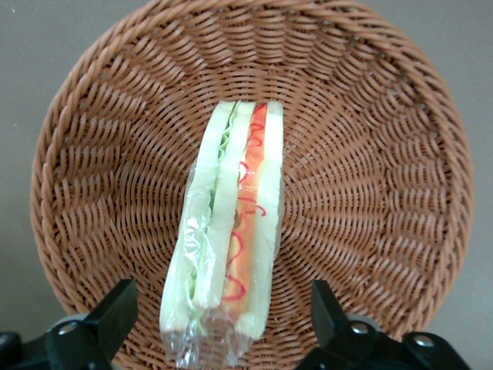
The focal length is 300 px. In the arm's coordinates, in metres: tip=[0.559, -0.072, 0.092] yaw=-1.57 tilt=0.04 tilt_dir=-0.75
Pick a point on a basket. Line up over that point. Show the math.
Basket: at (379, 177)
Going straight down, the gripper lands at: (226, 284)
Offset right in the picture: about 0.120 m
Offset up in the picture: about 0.050 m
Picture right, in the arm's axes = (cos(yaw), sin(yaw)) = (cos(-1.57), sin(-1.57)) = (0.001, -1.000)
Picture up, in the arm's axes = (-sin(yaw), cos(yaw)) = (1.000, 0.001)
Move = offset right * picture right + offset up * picture up = 0.120 * (0.001, -1.000) + 0.050 * (1.000, 0.001) = (0.050, -0.120) m
Goal = tip + move = (0.559, -0.072) + (0.050, -0.120) = (0.609, -0.192) m
Distance to move = sqrt(0.050^2 + (-0.120)^2) = 0.130 m
Lined up already (within 0.02 m)? 0.130 >= 0.02, so no
